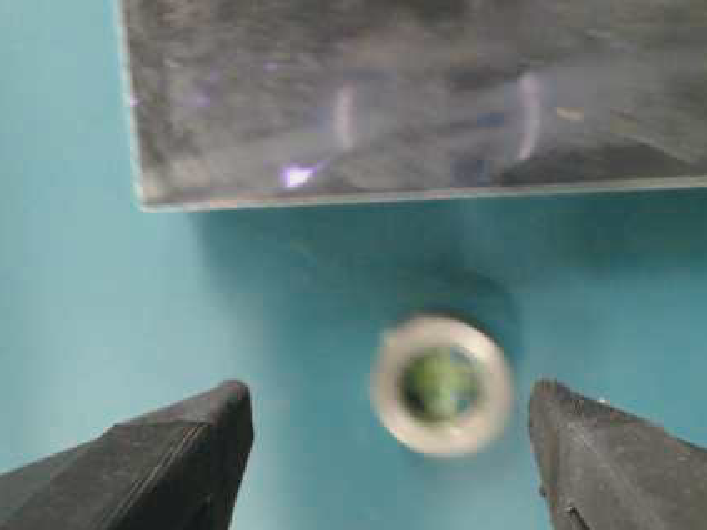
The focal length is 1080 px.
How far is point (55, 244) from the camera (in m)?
0.202
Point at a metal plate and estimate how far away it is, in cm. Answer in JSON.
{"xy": [531, 92], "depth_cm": 16.8}
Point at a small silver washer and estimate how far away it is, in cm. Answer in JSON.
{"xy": [441, 384], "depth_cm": 20.5}
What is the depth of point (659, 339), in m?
0.202
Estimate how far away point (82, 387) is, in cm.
20.8
